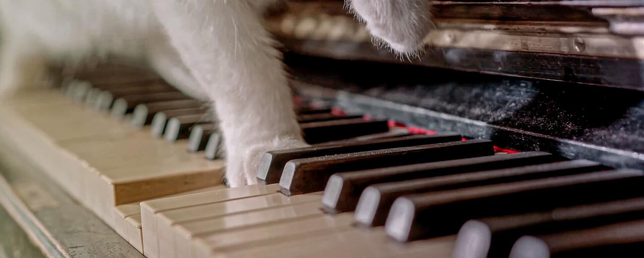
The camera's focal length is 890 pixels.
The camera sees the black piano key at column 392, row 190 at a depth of 24.5 centimeters.
